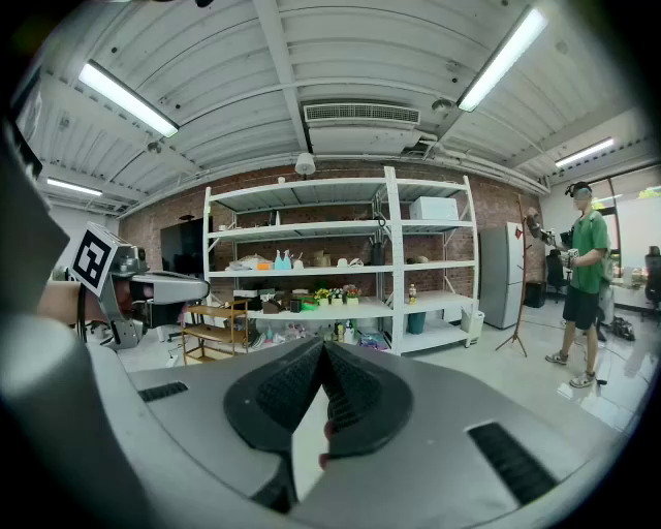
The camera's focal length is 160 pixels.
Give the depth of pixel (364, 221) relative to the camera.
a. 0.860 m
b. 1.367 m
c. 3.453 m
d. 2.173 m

b

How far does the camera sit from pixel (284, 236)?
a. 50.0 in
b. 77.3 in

b

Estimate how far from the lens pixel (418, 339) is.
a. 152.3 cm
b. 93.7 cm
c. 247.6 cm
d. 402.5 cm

a

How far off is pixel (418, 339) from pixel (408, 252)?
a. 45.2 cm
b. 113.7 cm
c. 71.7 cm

b

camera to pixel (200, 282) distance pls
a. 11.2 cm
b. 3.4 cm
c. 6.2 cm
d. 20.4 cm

d

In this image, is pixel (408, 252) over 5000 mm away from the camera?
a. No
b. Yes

a

